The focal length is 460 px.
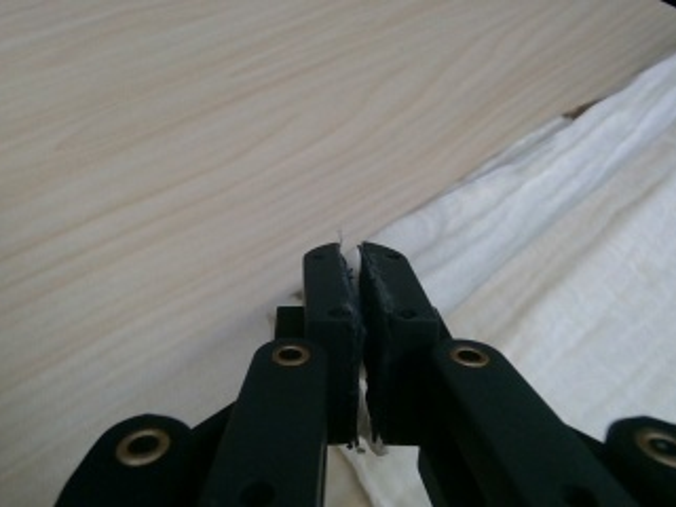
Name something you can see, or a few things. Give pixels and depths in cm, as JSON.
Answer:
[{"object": "worktop", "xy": [127, 159], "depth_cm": 21.1}]

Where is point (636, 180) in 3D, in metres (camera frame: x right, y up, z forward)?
(0.149, 0.036, 0.237)

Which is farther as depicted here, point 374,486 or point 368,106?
point 368,106

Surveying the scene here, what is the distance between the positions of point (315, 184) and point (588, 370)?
0.13 metres

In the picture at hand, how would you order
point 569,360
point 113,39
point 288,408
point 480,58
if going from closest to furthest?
1. point 288,408
2. point 569,360
3. point 113,39
4. point 480,58

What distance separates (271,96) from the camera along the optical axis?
247 millimetres

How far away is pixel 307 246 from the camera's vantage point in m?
0.19

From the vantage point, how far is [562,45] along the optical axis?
0.30 metres

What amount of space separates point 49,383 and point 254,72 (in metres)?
0.19

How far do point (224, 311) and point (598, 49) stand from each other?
0.29m

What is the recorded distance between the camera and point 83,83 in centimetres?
23.8

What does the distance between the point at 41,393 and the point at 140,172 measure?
0.10m

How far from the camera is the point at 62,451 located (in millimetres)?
140

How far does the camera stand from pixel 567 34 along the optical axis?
0.31m

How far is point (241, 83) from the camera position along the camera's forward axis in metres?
0.25

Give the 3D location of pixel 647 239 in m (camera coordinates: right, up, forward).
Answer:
(0.140, 0.006, 0.215)

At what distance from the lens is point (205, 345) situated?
165 mm
